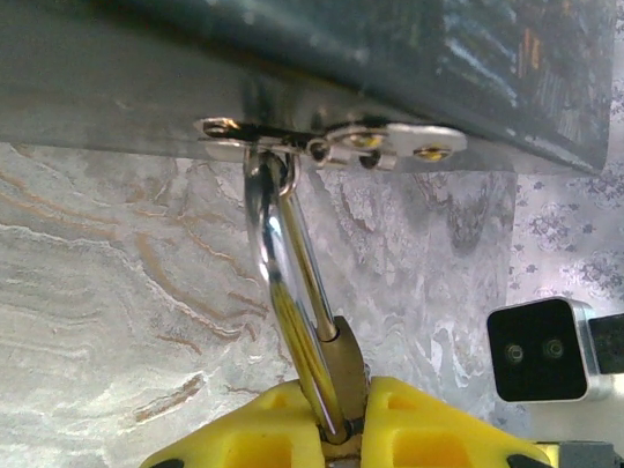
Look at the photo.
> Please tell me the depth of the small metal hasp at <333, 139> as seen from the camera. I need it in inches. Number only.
2.5
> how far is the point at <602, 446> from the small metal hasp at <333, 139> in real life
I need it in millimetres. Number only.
131
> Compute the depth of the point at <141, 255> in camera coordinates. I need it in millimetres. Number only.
125
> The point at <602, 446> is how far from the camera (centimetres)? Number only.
13.0
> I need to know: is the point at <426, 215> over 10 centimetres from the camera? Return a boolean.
true
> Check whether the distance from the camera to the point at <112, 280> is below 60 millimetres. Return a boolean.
false
